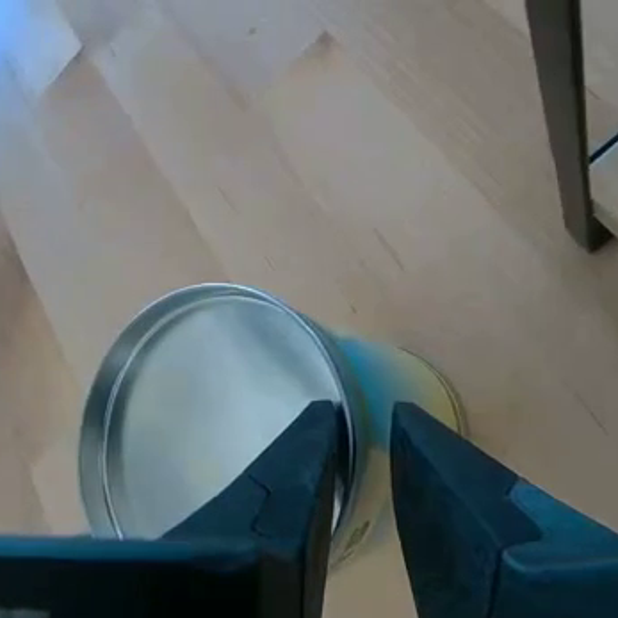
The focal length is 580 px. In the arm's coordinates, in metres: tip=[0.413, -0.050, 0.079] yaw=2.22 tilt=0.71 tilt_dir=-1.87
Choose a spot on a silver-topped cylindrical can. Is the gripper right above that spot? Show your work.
Silver-topped cylindrical can: pixel (219, 364)
Where the gripper would land: (454, 434)
Offset right in the picture ~ -0.033 m
Offset up in the picture ~ 0.015 m
Picture right, in the arm's axes = (cos(yaw), sin(yaw)) = (cos(2.22), sin(2.22)) = (-0.605, 0.797)
Picture up, in the arm's axes = (-sin(yaw), cos(yaw)) = (-0.797, -0.605)
Move = offset right * picture right + offset up * picture up = -0.033 * (-0.605, 0.797) + 0.015 * (-0.797, -0.605) = (0.008, -0.035) m
Goal = tip + move = (0.413, -0.050) + (0.008, -0.035) = (0.421, -0.085) m
Distance to move = sqrt(0.008**2 + (-0.035)**2) = 0.036 m
Lined up (within 0.02 m)? 0.036 >= 0.02, so no
